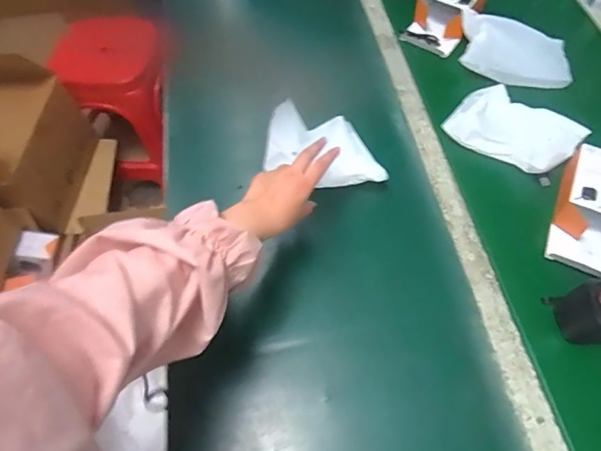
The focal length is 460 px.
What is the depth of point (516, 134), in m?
0.714
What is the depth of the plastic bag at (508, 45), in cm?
80.5
